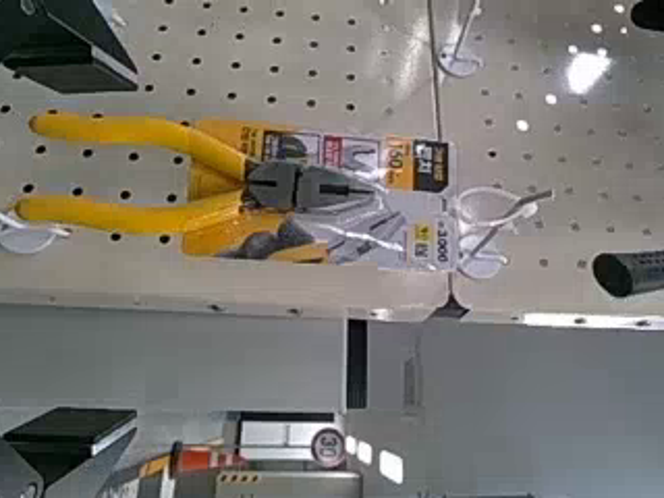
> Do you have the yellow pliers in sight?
yes
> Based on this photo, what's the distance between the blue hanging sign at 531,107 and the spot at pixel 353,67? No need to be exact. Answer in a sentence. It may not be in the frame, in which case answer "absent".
absent
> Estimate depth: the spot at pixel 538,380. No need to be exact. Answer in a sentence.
The camera depth at the spot at pixel 538,380 is 93 cm.
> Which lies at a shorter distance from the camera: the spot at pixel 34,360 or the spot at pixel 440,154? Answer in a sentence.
The spot at pixel 34,360 and the spot at pixel 440,154 differ in depth, and the closer of them is the spot at pixel 440,154.
